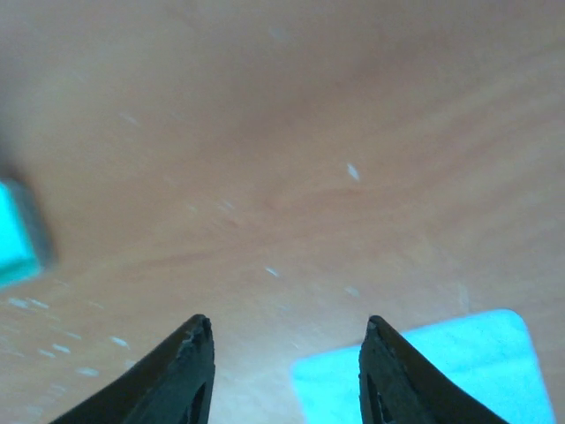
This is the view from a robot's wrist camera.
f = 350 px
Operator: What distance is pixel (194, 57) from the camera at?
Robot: Pixel (194, 57) sits about 20.5cm away.
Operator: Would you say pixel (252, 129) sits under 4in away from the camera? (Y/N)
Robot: N
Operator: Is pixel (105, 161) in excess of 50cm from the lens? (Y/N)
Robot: N
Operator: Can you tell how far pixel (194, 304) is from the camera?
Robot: Somewhere near 21.8cm.
